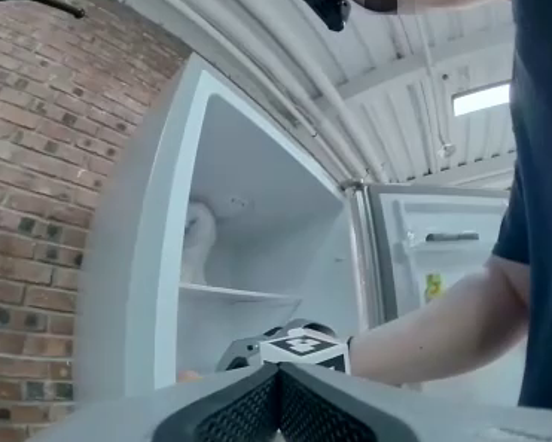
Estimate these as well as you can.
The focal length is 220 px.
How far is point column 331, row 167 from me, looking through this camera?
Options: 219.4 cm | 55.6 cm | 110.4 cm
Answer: 219.4 cm
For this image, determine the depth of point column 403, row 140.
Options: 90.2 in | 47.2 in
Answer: 90.2 in
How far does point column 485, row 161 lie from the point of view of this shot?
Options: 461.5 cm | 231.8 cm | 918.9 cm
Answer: 231.8 cm
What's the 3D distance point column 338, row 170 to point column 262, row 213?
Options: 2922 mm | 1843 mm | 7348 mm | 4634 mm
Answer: 1843 mm
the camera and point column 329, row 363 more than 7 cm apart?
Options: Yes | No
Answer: Yes
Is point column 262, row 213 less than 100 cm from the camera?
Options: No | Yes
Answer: Yes
